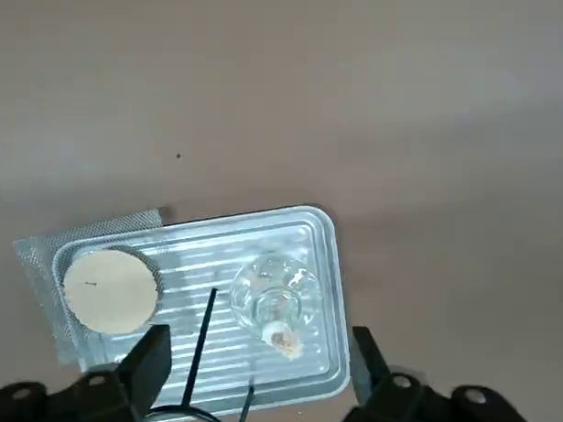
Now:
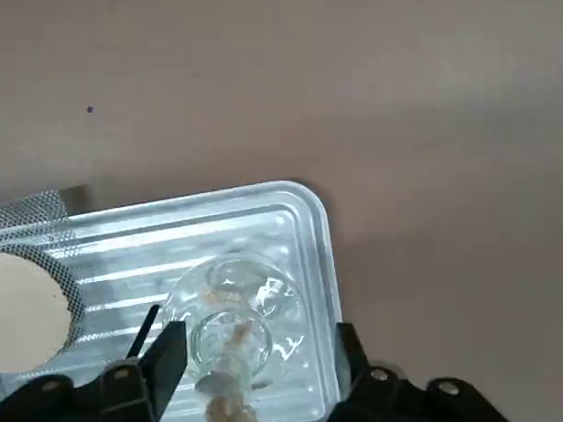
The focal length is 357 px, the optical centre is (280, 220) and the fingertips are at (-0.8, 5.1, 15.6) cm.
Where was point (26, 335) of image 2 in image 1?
[127, 307]
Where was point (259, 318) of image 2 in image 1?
[293, 293]
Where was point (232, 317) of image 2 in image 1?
[277, 293]
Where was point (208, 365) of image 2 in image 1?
[263, 321]
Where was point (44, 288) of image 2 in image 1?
[142, 275]
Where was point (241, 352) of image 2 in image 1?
[285, 311]
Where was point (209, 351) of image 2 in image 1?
[263, 313]
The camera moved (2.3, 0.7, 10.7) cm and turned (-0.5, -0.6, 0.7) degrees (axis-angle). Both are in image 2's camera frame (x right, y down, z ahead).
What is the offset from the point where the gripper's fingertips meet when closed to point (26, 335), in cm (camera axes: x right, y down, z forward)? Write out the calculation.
Same point in image 1: (127, 307)
Lens distortion: small
Without the rotation = (127, 307) rotated by (0.5, 0.6, -0.7) degrees = (133, 305)
Shift in x = 133 - 26 = 107 px
Pixels from centre = 133 - 280 = -147 px
Depth = (focal length * move right - pixels from centre * move ahead) / shift = (357 * 2.3 - (-147) * 10.7) / 107 = (821.1 - (-1572.9)) / 107 = 2394 / 107 = 22.4 cm
Right of the camera ~ -16.2 cm
Down from the camera ~ 7.3 cm
From the fingertips = (right, down, depth) - fingertips = (-16.2, 7.3, 22.4) - (-0.8, 5.1, 15.6) = (-15.4, 2.2, 6.8) cm
Would closing now pinch that exact spot? no
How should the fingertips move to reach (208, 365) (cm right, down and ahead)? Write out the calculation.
Same point in image 1: (263, 321)
Lens distortion: small
Without the rotation = (263, 321) rotated by (0.5, 0.6, -0.7) degrees = (268, 318)
Shift in x = 268 - 208 = 60 px
Pixels from centre = 268 - 280 = -12 px
Depth = (focal length * move right - pixels from centre * move ahead) / shift = (357 * 2.3 - (-12) * 10.7) / 60 = (821.1 - (-128.4)) / 60 = 949.5 / 60 = 15.8 cm
Right of the camera = (x - centre x) * depth / focal length = (208 - 280) * 15.8 / 357 = -3.2 cm
Down from the camera = (y - centre y) * depth / focal length = (365 - 220) * 15.8 / 357 = 6.4 cm
From the fingertips = (right, down, depth) - fingertips = (-3.2, 6.4, 15.8) - (-0.8, 5.1, 15.6) = (-2.4, 1.3, 0.2) cm
Would closing now pinch that exact spot? maybe
